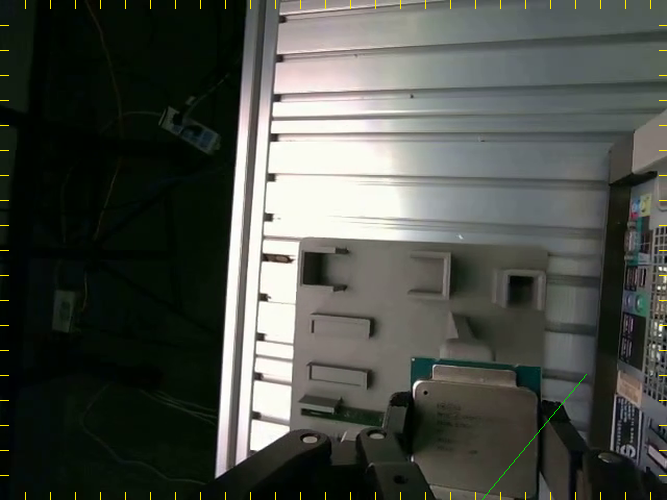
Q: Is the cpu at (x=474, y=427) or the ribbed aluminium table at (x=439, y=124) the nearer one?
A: The cpu
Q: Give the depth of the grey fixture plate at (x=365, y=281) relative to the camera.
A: 378 millimetres
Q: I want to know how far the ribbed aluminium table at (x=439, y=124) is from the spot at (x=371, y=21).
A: 121 millimetres
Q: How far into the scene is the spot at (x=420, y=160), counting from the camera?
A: 372 millimetres
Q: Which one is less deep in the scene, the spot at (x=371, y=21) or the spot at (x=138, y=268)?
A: The spot at (x=371, y=21)
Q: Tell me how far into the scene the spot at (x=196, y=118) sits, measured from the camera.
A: 1357 millimetres
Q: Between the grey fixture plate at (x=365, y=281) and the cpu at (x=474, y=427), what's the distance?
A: 228 millimetres
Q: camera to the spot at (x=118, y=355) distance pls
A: 1444 millimetres
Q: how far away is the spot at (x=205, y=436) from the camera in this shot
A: 1346 millimetres
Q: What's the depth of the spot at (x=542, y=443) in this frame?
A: 148 millimetres
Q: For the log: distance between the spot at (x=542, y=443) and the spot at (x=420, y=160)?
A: 272 millimetres
